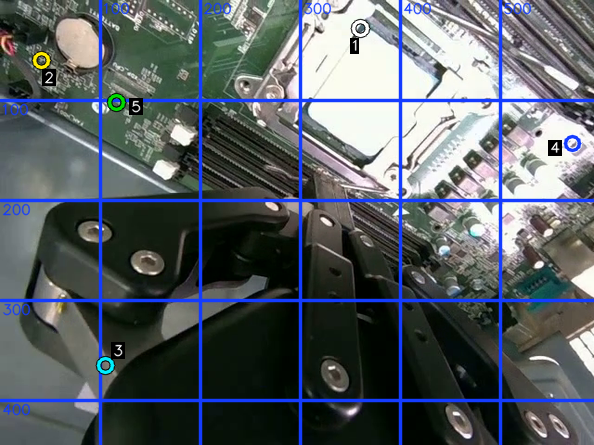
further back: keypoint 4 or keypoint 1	Keypoint 4.
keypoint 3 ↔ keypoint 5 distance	14 centimeters.
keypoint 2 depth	16 centimeters.
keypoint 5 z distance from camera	17 centimeters.
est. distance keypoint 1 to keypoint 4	12 centimeters.
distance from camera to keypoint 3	7 centimeters.
